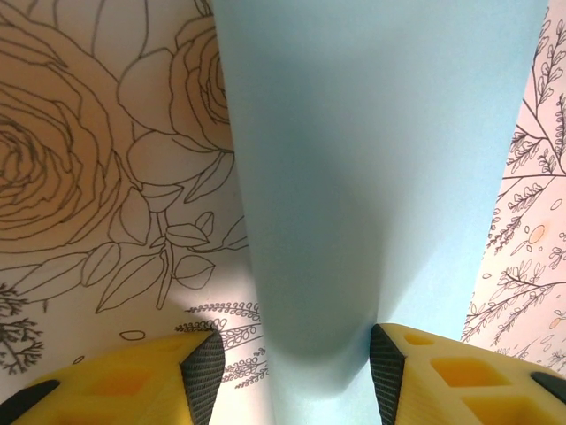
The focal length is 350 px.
(1) If I'm looking through this camera, how far away is the paper near [380, 177]?
Solution: The paper near [380, 177] sits about 3.5 inches away.
(2) If I'm looking through this camera, how far away is point [447, 142]?
Solution: Point [447, 142] sits about 3.7 inches away.
(3) If I'm looking through this camera, how far away is point [381, 133]?
Solution: Point [381, 133] sits about 3.2 inches away.
(4) If I'm looking through this camera, how far away is point [245, 379]?
Solution: Point [245, 379] sits about 4.0 inches away.
(5) If I'm looking through this camera, how far away is point [517, 378]?
Solution: Point [517, 378] sits about 2.4 inches away.
(6) If I'm looking through this camera, how far away is point [407, 104]?
Solution: Point [407, 104] sits about 3.2 inches away.
(7) Point [322, 386] vs point [80, 254]: is the first one nearer the camera? Yes or no?
Solution: no
